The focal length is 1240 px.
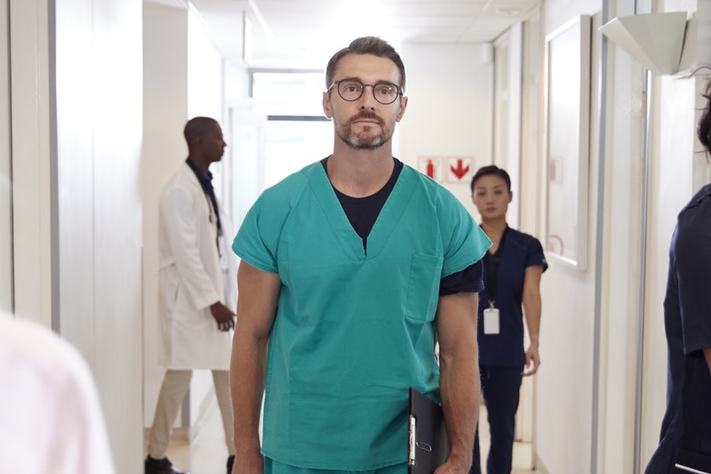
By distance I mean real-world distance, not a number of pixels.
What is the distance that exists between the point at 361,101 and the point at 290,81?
893 cm

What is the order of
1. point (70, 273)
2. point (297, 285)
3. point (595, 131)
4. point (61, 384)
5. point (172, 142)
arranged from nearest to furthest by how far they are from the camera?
point (61, 384) < point (297, 285) < point (70, 273) < point (595, 131) < point (172, 142)

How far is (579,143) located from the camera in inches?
206

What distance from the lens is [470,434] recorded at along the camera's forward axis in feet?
8.63

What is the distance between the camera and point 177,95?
7185 mm

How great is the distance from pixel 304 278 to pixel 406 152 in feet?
23.4

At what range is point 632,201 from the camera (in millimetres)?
4643

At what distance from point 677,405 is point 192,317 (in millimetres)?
4272

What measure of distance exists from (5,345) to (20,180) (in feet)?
9.67

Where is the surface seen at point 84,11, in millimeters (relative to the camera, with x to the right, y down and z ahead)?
(-890, -737, 4156)

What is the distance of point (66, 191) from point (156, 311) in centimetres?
332

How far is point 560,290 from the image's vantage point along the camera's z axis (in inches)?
243

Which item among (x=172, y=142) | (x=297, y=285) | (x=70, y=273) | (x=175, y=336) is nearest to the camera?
(x=297, y=285)

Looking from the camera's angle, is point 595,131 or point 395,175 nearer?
point 395,175

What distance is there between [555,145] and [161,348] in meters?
2.19

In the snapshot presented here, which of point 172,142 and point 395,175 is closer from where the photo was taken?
point 395,175

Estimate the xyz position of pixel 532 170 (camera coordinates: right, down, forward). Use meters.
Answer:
(1.06, -0.39, 7.44)

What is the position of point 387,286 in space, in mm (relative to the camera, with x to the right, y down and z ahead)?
(67, 104, 2570)

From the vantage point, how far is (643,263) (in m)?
4.54

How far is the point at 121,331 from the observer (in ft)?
15.6

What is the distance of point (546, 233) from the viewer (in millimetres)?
6437

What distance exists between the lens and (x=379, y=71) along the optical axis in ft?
8.64

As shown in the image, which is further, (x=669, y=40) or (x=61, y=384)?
(x=669, y=40)
